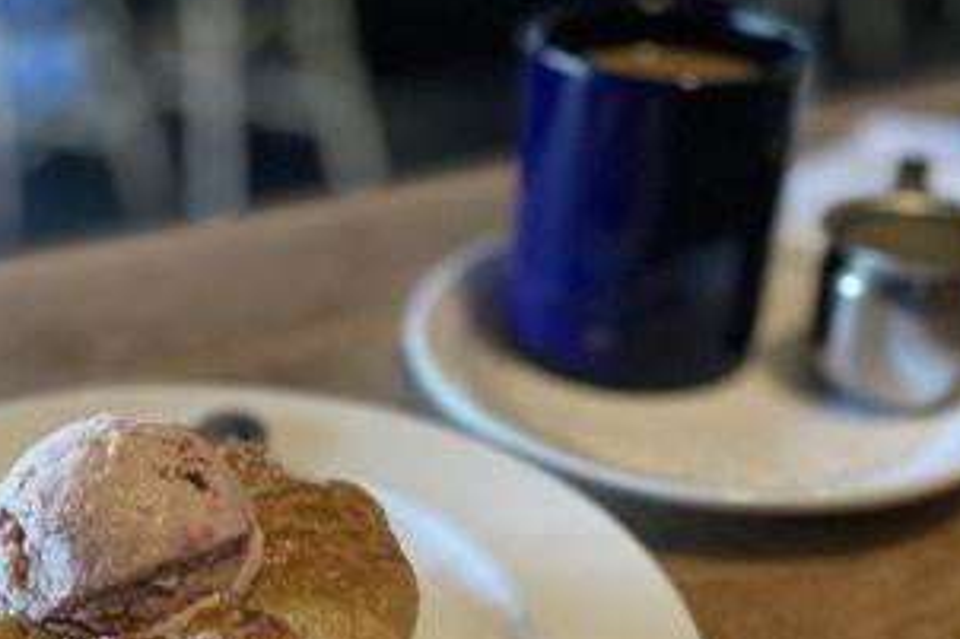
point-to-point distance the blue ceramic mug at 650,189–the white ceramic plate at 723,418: 6.8 cm
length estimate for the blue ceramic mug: 10.4 cm
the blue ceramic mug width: 6.9 cm
